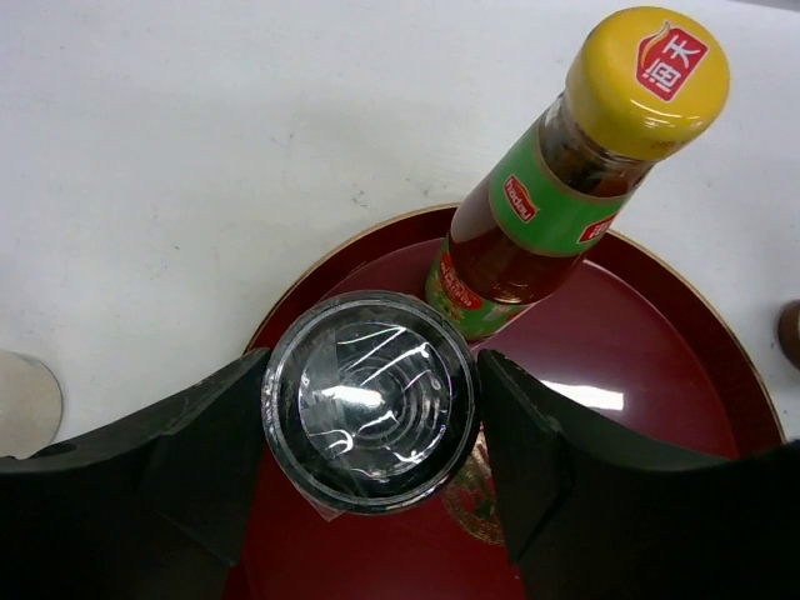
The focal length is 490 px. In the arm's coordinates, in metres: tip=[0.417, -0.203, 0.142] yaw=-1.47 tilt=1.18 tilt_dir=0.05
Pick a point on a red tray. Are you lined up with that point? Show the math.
Red tray: at (626, 340)
Where the gripper would land if it went straight down: (375, 361)
Error right in the picture: about 0.161 m
Error up in the picture: about 0.038 m
Picture right, in the arm's axes = (cos(yaw), sin(yaw)) = (cos(-1.47), sin(-1.47)) = (0.101, -0.995)
Picture up, in the arm's axes = (-sin(yaw), cos(yaw)) = (0.995, 0.101)
Move = error right * picture right + error up * picture up = 0.161 * (0.101, -0.995) + 0.038 * (0.995, 0.101) = (0.054, -0.156) m
Target = tip + move = (0.417, -0.203) + (0.054, -0.156) = (0.471, -0.359) m
Distance to move = sqrt(0.054^2 + (-0.156)^2) = 0.165 m
Lined up (within 0.02 m)? 0.165 >= 0.02, so no
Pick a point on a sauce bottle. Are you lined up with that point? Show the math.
Sauce bottle: at (645, 88)
Where the gripper would land if it went straight down: (375, 361)
Error right in the picture: about 0.050 m
Error up in the picture: about 0.046 m
Picture right, in the arm's axes = (cos(yaw), sin(yaw)) = (cos(-1.47), sin(-1.47)) = (0.101, -0.995)
Picture up, in the arm's axes = (-sin(yaw), cos(yaw)) = (0.995, 0.101)
Move = error right * picture right + error up * picture up = 0.050 * (0.101, -0.995) + 0.046 * (0.995, 0.101) = (0.051, -0.045) m
Target = tip + move = (0.417, -0.203) + (0.051, -0.045) = (0.468, -0.248) m
Distance to move = sqrt(0.051^2 + (-0.045)^2) = 0.068 m
Lined up (within 0.02 m)? 0.068 >= 0.02, so no
